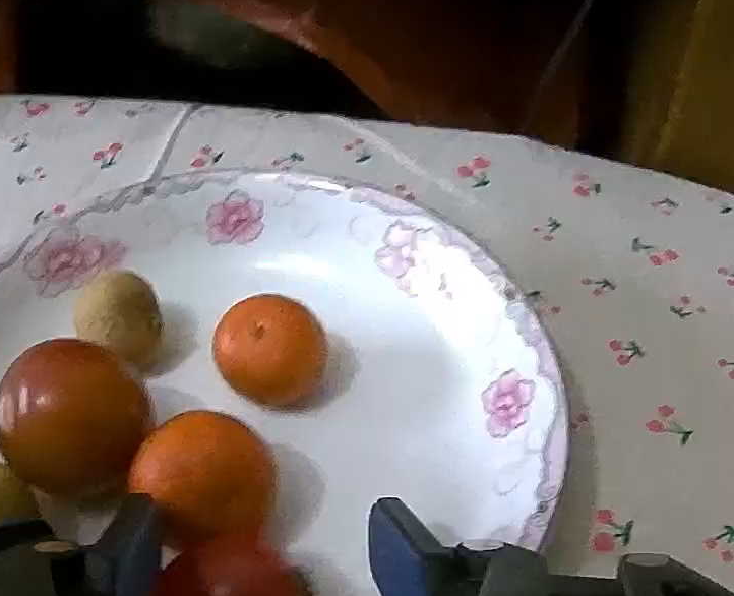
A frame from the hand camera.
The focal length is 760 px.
Okay, the point at 719,202 versus the point at 233,198: which one's closer to the camera? Reply in plain English. -> It's the point at 233,198.
Which has the larger depth value, the point at 465,85 or the point at 165,467? Reply in plain English. -> I'd go with the point at 465,85.
How far is the point at 668,261 from me, looking through this camera? Reply in plain English. -> The depth is 27.1 cm.
Is it the case that the point at 212,336 lies farther from the camera than the point at 357,569? -> Yes
Please determine how far apart the point at 233,198 and the point at 357,569 are. Reply in plain English. -> Roughly 12.8 cm in a straight line.
